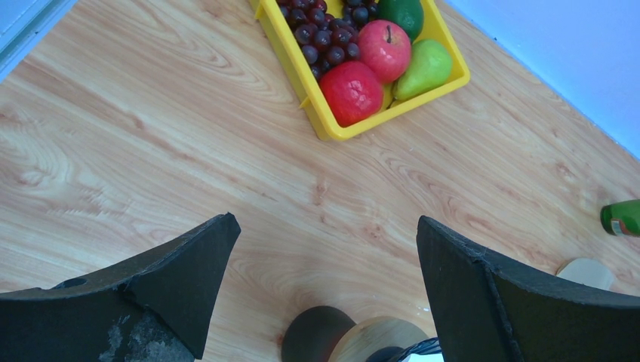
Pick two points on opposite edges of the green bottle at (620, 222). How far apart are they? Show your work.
True span: about 6.1 cm
Endpoints: (620, 202), (620, 235)
Span in pixels = 235 - 202 = 33 px
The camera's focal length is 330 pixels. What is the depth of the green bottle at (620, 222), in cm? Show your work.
Distance from the camera = focal length * true span / span in pixels = 330 * 6.1 / 33 = 61.0 cm
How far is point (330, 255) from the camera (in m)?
0.390
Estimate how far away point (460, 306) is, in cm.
10.2
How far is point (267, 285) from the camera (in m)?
0.355
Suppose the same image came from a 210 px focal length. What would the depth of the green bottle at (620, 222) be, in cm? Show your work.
Distance from the camera = focal length * true span / span in pixels = 210 * 6.1 / 33 = 38.8 cm
